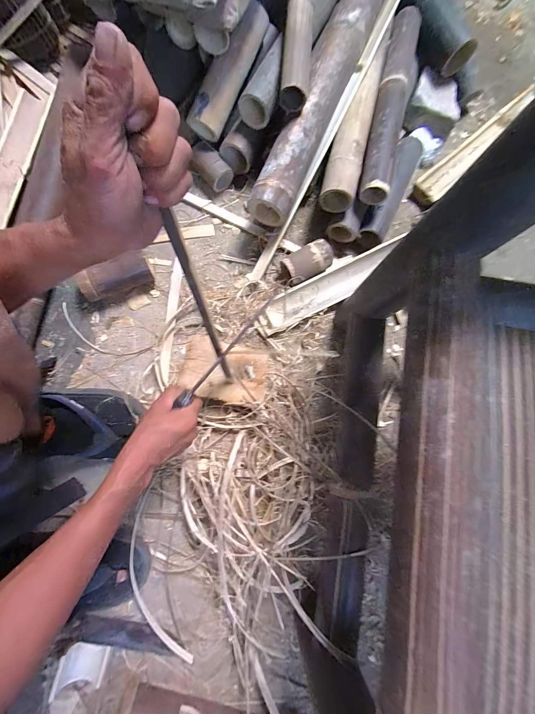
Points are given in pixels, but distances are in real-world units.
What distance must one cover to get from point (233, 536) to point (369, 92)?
35.60 inches

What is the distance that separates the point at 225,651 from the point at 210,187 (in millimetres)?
916

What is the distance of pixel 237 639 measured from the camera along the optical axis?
530 mm

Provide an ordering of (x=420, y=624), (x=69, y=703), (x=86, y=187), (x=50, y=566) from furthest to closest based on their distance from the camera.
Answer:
(x=69, y=703) → (x=50, y=566) → (x=420, y=624) → (x=86, y=187)

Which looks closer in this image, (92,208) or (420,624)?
(92,208)

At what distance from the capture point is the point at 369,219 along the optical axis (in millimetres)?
641

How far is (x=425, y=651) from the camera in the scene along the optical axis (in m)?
0.251

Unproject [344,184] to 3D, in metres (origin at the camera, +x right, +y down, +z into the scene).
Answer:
(0.144, -0.328, 0.539)

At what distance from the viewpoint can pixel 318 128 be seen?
1.822 feet

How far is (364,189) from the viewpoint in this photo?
558 millimetres

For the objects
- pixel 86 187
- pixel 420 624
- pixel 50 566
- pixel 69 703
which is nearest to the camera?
pixel 86 187

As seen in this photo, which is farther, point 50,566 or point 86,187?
point 50,566

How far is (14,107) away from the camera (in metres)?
0.528

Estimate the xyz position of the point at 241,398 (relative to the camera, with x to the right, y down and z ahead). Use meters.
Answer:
(-0.050, 0.077, 0.572)

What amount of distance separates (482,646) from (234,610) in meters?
0.407

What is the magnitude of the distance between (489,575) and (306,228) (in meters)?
0.644

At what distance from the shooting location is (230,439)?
1.950ft

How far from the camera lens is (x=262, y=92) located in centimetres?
54.6

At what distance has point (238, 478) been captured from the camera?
585mm

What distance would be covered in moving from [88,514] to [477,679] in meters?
0.386

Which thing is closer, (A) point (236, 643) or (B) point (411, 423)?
(B) point (411, 423)

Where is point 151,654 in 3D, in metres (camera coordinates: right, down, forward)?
(-0.199, 0.505, 0.529)

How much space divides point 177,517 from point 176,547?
48 mm
